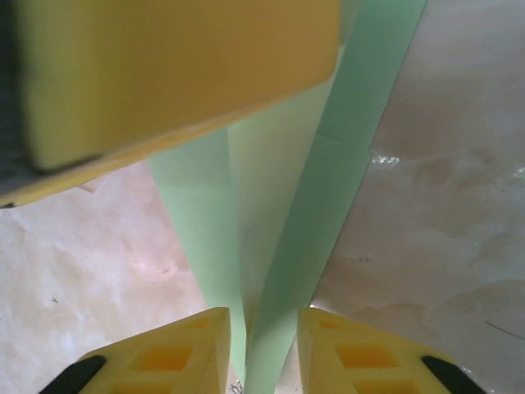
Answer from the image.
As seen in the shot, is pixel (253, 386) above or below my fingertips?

below

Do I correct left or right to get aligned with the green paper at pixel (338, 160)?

right

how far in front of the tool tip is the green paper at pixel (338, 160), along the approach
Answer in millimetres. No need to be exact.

19

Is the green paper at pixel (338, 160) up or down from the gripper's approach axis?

up

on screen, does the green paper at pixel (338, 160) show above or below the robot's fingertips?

above

